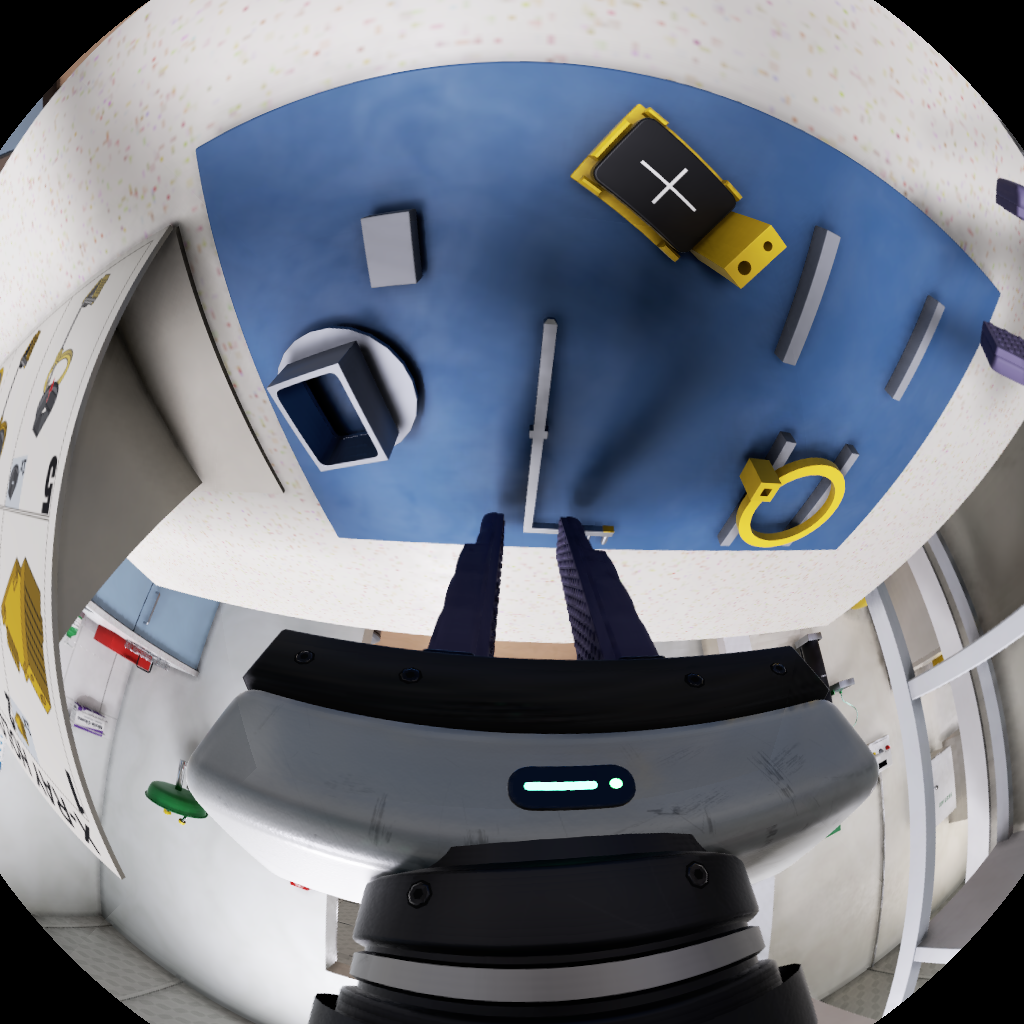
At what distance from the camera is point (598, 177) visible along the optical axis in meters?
0.082

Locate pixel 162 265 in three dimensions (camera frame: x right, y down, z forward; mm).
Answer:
(-176, -124, 101)

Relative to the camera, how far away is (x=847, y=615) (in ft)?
5.406

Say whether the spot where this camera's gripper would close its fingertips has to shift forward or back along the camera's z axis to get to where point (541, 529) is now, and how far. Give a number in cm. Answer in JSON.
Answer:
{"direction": "forward", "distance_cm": 2.3}

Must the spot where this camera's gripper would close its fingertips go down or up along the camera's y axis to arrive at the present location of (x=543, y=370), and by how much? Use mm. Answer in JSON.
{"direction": "up", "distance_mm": 71}

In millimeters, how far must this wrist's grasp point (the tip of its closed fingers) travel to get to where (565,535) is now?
32

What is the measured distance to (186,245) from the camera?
10.0 cm

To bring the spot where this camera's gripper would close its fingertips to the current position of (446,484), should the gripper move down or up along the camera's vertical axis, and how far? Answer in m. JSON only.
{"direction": "up", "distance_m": 0.028}

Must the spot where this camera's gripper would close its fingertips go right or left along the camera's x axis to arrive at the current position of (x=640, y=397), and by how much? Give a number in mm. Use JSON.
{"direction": "right", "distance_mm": 48}

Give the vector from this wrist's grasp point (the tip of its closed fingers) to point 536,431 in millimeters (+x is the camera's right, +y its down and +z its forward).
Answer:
(1, -50, -35)

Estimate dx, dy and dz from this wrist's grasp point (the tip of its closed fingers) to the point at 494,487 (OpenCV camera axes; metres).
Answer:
(-0.020, -0.027, 0.003)

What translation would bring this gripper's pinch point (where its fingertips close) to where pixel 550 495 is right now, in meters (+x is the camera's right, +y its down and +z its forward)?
(0.012, -0.022, 0.006)

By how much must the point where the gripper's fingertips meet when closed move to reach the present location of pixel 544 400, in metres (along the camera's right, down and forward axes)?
(0.004, -0.061, -0.049)

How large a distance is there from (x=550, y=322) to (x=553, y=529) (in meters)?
0.130

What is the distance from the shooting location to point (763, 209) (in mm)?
85

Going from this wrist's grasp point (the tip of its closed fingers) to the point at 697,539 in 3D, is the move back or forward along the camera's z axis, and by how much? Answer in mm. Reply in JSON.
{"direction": "forward", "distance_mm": 34}

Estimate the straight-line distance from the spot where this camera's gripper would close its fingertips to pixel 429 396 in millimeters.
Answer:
92

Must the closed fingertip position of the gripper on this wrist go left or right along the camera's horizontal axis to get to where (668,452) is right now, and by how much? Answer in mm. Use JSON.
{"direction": "right", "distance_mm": 71}
